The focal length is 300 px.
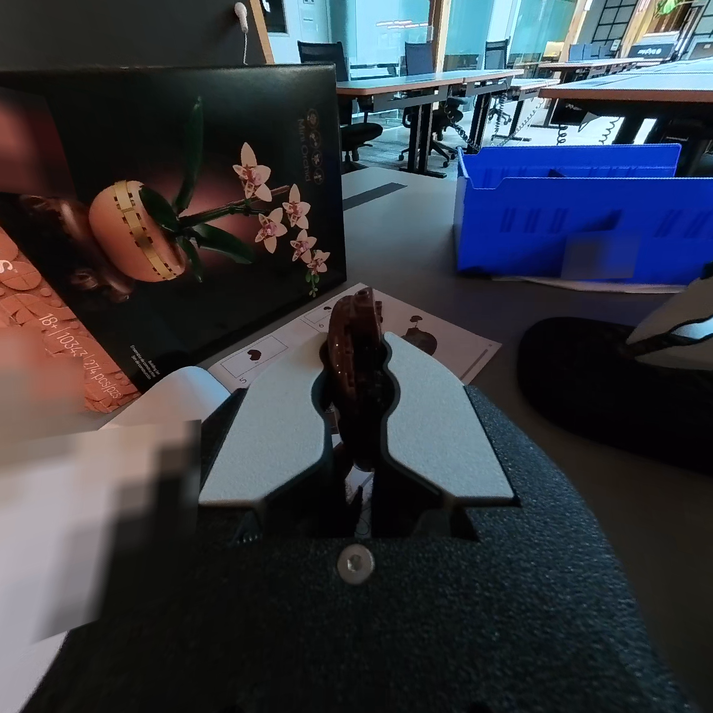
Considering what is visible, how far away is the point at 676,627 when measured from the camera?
0.441 feet

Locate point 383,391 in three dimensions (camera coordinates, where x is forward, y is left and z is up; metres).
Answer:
(0.107, -0.010, -0.012)

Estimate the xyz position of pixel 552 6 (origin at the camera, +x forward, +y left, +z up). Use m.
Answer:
(4.853, -3.172, 5.678)

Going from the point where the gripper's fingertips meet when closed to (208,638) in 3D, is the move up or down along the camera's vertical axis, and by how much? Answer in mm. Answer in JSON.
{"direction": "down", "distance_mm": 49}

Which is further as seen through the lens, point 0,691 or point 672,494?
point 672,494

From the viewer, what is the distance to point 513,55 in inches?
193.17

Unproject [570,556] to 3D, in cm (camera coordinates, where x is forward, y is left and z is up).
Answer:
(5.4, -3.9, -3.6)

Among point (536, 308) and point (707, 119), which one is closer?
point (536, 308)

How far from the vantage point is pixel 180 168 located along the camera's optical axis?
19.1 centimetres

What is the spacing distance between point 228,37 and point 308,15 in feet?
18.960

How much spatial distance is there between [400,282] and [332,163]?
0.145m

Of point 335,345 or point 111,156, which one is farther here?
point 111,156

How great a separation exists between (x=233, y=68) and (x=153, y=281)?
0.479ft

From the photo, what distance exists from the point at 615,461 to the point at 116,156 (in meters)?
0.351

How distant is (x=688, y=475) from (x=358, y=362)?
0.226 metres

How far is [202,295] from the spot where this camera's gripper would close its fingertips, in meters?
0.162

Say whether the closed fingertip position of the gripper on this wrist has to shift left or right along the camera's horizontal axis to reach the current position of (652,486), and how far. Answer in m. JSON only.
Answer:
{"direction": "right", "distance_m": 0.177}

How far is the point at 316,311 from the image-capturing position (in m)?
0.321

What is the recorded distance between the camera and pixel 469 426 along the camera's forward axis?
0.263 ft

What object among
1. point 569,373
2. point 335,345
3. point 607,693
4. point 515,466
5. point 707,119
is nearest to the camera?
point 607,693

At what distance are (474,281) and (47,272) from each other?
14.63 inches

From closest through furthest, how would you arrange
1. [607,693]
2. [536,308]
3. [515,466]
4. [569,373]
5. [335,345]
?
[607,693] → [515,466] → [335,345] → [569,373] → [536,308]

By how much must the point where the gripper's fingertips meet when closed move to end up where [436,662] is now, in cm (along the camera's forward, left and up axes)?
(-10.4, -1.1, -5.0)

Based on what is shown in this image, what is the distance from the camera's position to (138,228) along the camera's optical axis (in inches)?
7.47

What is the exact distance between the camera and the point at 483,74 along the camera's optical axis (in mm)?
2652

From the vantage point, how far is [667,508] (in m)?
0.170

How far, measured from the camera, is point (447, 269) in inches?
15.00
